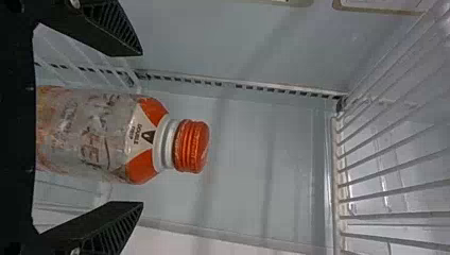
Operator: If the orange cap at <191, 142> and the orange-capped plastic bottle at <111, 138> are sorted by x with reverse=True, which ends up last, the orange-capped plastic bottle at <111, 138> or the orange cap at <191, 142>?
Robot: the orange-capped plastic bottle
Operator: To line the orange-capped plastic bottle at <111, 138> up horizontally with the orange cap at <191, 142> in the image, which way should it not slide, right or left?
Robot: left
